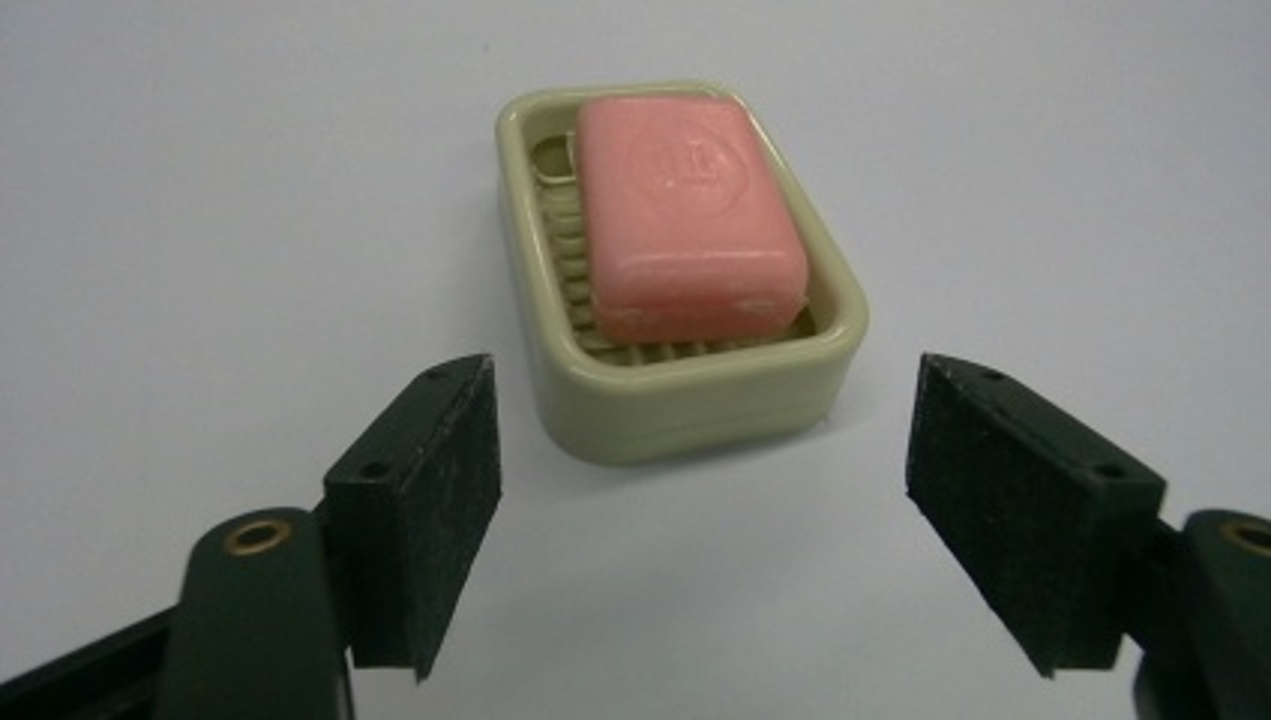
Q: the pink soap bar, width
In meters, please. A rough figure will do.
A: 0.05
